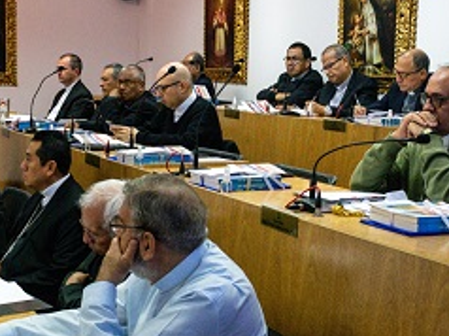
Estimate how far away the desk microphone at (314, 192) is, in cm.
251.8
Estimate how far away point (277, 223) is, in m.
2.47
